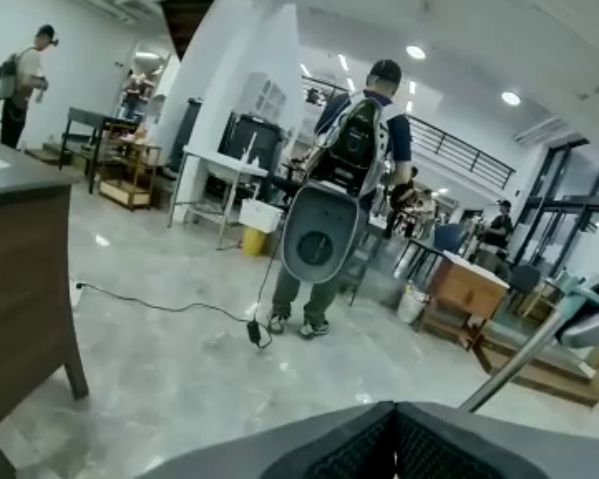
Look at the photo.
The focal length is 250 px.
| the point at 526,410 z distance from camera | 109 cm. |
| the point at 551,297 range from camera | 256 cm. |
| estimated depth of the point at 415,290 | 212 cm. |
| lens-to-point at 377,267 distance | 259 cm. |
